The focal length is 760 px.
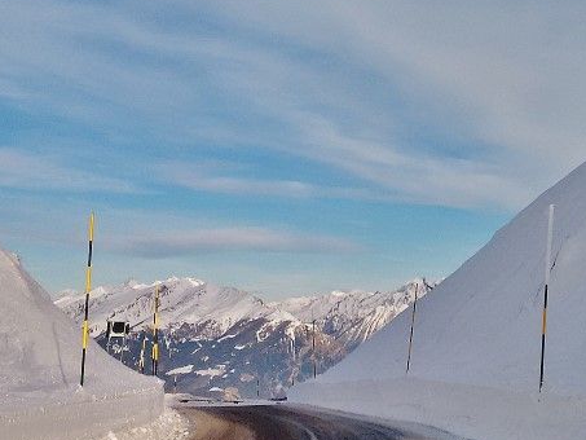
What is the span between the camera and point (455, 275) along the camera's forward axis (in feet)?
183

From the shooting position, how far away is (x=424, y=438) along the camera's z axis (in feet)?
57.7

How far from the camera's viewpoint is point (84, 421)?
12.7 meters

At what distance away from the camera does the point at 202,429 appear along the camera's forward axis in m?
18.1

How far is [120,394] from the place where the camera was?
15215mm

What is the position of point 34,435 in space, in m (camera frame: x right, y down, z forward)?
(-3.38, 2.81, 10.82)

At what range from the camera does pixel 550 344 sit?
25.8 meters

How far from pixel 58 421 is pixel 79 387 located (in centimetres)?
428

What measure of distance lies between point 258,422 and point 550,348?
1079 cm

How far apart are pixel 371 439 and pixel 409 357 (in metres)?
24.5

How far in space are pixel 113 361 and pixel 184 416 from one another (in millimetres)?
2851

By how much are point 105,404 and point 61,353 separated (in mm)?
6390

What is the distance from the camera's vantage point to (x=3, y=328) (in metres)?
18.7

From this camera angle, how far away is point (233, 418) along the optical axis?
21.7m

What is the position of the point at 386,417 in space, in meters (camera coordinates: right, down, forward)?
(3.19, 6.53, 26.12)

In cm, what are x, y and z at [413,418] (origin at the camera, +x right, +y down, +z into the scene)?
(397, 637, 2523)

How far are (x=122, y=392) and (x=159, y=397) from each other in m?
2.89

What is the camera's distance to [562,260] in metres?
32.9
